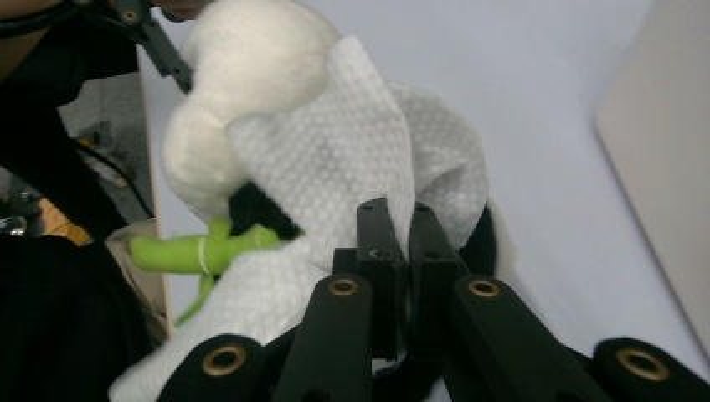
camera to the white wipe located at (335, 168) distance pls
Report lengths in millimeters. I'd estimate 125 millimeters.
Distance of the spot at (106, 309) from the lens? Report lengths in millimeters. 333 millimeters, roughly.
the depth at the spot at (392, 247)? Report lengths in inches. I'd estimate 3.2 inches.
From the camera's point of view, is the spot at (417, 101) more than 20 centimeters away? no
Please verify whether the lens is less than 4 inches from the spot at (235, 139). no
